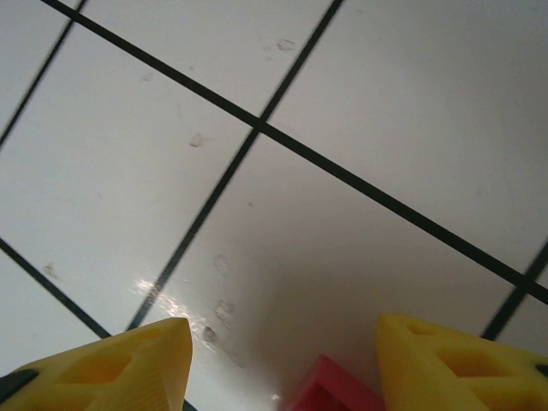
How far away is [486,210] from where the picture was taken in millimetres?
105

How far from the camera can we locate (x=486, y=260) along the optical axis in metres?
0.104

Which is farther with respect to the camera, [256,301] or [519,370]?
[256,301]

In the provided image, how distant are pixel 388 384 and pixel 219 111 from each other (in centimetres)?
10.4

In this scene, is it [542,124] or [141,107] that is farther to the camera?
[141,107]

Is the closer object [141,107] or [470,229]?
[470,229]

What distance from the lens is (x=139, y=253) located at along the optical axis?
13.0 cm

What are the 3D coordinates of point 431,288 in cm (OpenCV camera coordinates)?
(5.0, 2.5, 10.7)

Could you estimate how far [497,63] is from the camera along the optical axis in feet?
0.353

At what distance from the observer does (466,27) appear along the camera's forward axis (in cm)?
11.1

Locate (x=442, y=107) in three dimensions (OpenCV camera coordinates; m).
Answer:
(0.055, -0.033, 0.110)

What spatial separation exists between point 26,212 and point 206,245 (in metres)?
0.084

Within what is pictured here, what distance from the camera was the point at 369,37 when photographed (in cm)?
11.7

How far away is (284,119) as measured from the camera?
122mm

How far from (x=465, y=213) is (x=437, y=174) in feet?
0.050

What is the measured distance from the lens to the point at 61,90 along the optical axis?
0.473 ft

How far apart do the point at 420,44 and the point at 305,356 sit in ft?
0.369

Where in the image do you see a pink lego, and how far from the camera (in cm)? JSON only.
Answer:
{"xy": [330, 390], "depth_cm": 9.9}
